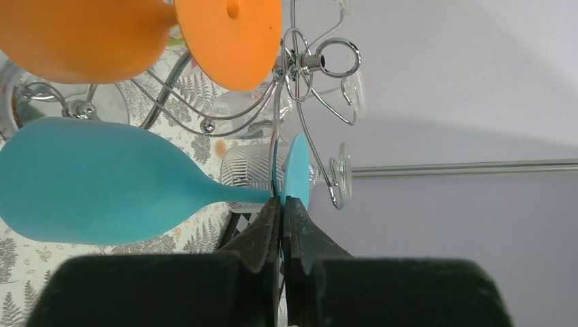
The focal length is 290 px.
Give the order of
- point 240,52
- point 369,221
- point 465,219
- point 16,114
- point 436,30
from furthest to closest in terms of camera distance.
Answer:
point 369,221 → point 465,219 → point 436,30 → point 16,114 → point 240,52

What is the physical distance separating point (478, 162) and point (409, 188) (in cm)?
21.7

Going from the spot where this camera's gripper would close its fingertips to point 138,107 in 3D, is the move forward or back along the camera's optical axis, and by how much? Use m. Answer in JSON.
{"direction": "forward", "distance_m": 0.315}

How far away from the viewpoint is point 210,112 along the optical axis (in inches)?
23.92

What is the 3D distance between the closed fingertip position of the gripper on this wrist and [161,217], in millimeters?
75

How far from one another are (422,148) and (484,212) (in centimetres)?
25.5

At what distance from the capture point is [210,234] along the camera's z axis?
60.3cm

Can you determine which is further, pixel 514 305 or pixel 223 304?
pixel 514 305

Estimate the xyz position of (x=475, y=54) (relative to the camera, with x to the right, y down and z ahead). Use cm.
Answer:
(36.2, -22.0, 56.7)

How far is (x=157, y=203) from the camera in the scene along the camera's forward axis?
0.536 feet

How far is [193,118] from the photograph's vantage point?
572 mm

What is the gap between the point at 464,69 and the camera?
1.980 ft

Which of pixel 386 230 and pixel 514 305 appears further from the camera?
pixel 386 230

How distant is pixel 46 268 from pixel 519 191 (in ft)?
3.53

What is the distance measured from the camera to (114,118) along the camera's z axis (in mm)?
408

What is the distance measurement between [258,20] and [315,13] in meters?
0.45

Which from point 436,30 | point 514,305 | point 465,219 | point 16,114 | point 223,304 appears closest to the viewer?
point 223,304

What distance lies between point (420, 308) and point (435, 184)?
1025mm

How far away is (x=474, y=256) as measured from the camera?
0.81 m

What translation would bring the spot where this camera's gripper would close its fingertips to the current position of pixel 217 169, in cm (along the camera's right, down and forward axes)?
(-15.5, -1.2, 48.1)

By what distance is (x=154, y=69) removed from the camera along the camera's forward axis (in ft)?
1.62

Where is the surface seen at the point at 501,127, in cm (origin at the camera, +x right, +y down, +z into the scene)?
(54.1, -10.0, 74.4)

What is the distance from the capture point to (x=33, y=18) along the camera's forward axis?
0.509 ft

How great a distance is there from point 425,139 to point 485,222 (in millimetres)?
299

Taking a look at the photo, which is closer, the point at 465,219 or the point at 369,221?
the point at 465,219

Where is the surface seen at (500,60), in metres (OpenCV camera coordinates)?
(0.414, -0.209, 0.570)

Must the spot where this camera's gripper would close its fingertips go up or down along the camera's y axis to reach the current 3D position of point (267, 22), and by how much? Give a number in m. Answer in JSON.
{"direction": "up", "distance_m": 0.098}
